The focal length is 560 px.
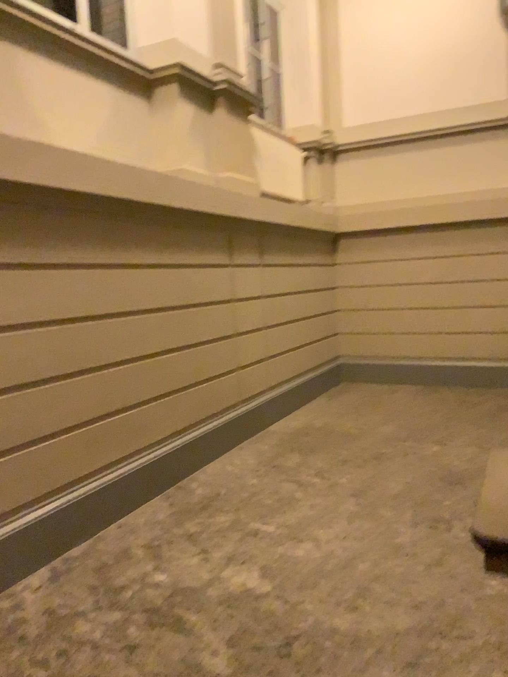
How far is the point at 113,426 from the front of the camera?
354 cm

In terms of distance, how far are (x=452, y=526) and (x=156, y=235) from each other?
263cm

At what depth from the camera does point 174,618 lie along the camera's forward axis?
2375 millimetres

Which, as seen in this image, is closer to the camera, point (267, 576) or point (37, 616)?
point (37, 616)

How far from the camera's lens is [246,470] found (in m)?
4.19

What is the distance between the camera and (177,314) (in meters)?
4.20

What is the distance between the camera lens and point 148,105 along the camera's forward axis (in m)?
4.38

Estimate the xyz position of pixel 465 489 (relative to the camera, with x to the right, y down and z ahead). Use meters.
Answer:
(1.34, 1.00, 3.55)

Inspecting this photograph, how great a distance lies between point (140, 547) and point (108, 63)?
3.25 meters

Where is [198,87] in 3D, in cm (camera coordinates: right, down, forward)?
(-45, -200, 462)

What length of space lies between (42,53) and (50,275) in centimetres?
151

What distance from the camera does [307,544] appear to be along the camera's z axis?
2982mm

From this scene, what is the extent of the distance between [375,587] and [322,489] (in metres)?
1.21

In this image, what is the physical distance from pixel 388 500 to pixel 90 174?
104 inches

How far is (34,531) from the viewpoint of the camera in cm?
287

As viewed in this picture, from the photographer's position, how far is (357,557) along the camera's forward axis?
2.81 m

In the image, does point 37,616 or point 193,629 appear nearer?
point 193,629

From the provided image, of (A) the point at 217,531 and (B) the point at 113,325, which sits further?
(B) the point at 113,325

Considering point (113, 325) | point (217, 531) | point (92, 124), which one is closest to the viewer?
point (217, 531)

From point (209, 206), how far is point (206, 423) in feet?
5.67

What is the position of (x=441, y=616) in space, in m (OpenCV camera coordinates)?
(0.77, 1.16, 2.30)

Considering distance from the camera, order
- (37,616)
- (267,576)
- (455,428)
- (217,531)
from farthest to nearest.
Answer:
(455,428)
(217,531)
(267,576)
(37,616)

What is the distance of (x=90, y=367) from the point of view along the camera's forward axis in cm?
333
